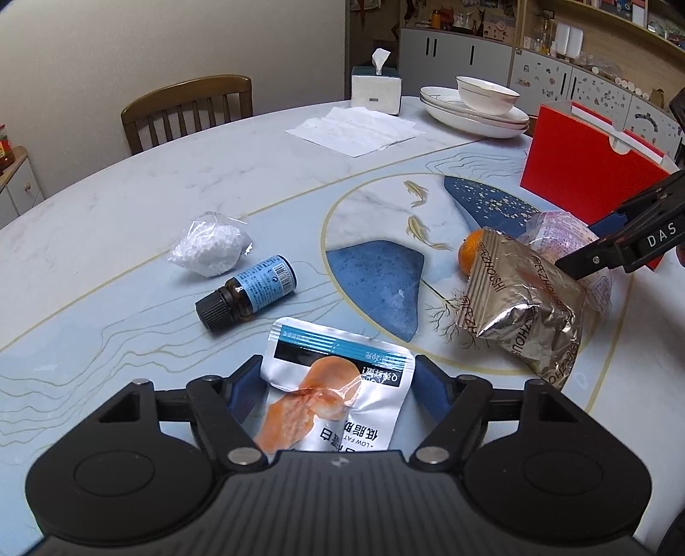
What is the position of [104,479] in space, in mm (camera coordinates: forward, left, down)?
(42, 47, 39)

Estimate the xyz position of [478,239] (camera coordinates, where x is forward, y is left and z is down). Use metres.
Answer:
(0.198, -0.093, -0.031)

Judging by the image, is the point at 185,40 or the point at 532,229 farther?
the point at 185,40

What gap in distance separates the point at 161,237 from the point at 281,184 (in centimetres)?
13.1

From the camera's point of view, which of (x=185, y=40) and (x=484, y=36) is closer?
(x=185, y=40)

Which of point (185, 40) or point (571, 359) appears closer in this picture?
point (571, 359)

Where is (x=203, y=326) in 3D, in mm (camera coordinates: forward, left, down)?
(188, 85, 26)

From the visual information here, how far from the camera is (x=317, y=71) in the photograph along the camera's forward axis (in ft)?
3.720

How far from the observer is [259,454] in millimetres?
60

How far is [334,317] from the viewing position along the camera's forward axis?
19.6cm

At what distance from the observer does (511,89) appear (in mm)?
1605

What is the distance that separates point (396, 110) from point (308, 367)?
0.511m

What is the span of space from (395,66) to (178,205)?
273.5 centimetres

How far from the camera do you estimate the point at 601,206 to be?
26.5cm

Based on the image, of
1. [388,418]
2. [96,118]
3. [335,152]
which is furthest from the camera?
[96,118]

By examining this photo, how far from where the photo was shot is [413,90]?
7.369ft

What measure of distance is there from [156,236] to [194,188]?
86mm

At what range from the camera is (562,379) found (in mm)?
140

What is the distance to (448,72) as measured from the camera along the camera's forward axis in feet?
6.274

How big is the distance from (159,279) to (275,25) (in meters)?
1.188

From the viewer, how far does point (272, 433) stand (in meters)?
0.127

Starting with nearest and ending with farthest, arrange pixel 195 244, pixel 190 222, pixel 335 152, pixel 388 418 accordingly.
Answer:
pixel 388 418
pixel 195 244
pixel 190 222
pixel 335 152
